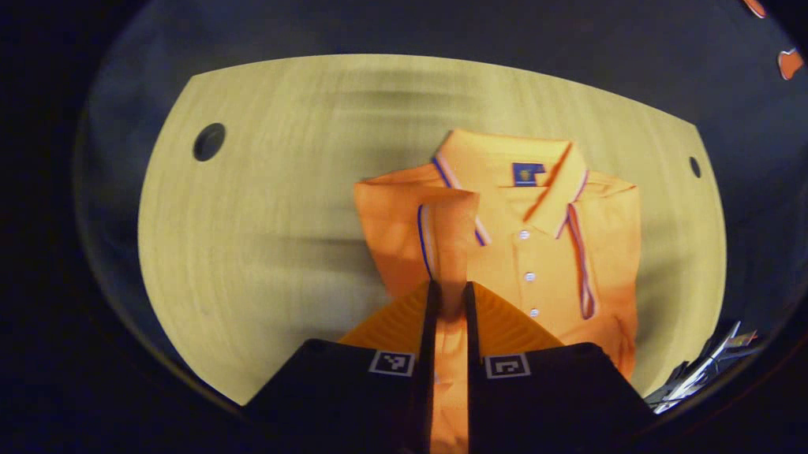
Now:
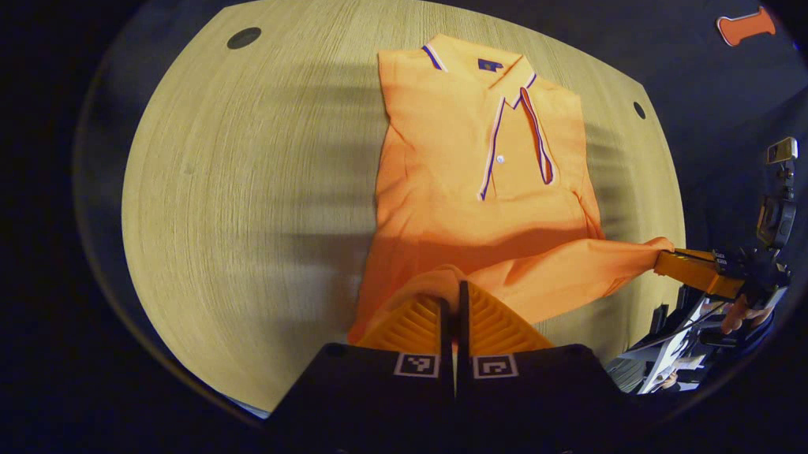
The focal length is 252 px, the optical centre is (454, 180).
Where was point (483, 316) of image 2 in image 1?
on the gripper
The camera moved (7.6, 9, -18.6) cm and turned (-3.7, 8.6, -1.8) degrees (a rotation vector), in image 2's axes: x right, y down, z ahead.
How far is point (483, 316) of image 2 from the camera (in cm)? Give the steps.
Same point in image 1: it moves with the camera, so can't triangulate
Estimated depth: about 10.5 cm
